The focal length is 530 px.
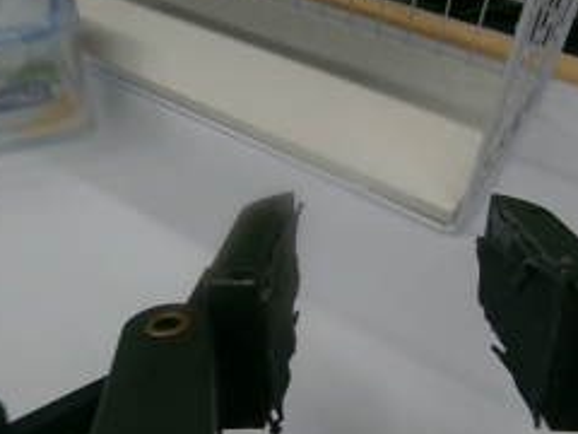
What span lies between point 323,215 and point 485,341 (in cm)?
10.5

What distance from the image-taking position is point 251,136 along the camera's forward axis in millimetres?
323

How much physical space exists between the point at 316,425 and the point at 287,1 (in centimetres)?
36.0

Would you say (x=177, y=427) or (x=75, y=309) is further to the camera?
(x=75, y=309)

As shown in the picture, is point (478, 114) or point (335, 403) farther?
point (478, 114)

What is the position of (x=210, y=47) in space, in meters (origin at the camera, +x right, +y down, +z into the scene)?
(-0.056, -0.123, 0.385)

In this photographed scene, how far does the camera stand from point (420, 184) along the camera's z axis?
0.922ft

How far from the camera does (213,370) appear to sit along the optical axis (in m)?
0.064

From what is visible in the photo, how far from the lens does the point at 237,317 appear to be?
75 millimetres

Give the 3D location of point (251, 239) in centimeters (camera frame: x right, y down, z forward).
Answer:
(-0.6, 0.4, 8.6)

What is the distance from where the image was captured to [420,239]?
269mm

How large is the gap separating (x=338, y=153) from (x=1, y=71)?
0.579 ft

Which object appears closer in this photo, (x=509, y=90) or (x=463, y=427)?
(x=463, y=427)

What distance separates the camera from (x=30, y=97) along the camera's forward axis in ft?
0.948

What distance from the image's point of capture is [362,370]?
0.218 m

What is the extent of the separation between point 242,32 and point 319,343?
0.874ft

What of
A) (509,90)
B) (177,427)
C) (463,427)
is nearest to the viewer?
(177,427)

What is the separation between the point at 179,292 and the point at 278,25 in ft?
0.826

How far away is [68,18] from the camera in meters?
0.281

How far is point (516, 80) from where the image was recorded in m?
0.256

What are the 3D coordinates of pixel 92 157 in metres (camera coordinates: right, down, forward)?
(-0.113, -0.034, 0.315)

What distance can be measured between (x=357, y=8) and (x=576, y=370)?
17.64 inches

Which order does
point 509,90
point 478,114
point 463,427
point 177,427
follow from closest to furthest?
point 177,427, point 463,427, point 509,90, point 478,114
